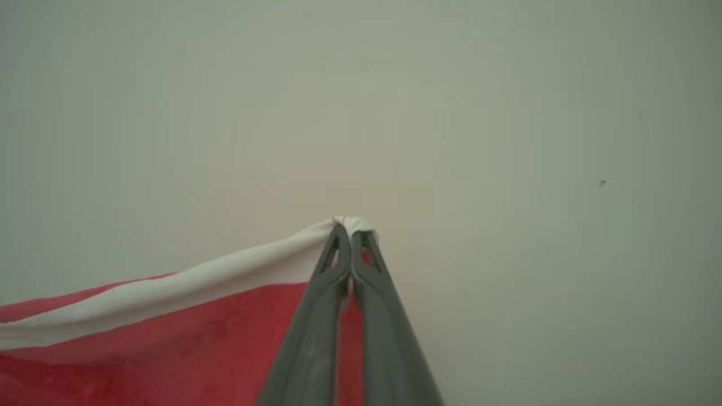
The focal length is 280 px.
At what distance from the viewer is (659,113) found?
256mm

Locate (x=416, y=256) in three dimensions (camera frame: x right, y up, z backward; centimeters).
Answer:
(6.2, -3.6, -31.0)

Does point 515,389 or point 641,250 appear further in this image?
point 515,389

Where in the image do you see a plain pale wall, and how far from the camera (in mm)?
(507, 112), 278 mm

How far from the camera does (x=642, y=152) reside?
0.870 feet

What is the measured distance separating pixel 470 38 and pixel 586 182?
0.626 feet

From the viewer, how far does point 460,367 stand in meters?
0.33

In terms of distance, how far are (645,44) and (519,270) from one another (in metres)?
0.25

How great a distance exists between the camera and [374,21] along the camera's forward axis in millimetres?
280

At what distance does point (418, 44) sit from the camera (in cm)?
27.9

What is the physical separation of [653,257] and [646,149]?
11.7cm

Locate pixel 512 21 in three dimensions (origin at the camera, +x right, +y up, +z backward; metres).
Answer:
(0.149, 0.200, -0.264)

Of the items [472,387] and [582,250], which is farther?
[472,387]

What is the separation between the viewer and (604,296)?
0.972 feet

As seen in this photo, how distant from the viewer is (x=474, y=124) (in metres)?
0.28

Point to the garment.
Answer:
[168,339]

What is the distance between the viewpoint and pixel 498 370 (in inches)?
12.71

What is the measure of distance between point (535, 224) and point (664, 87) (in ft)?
0.59
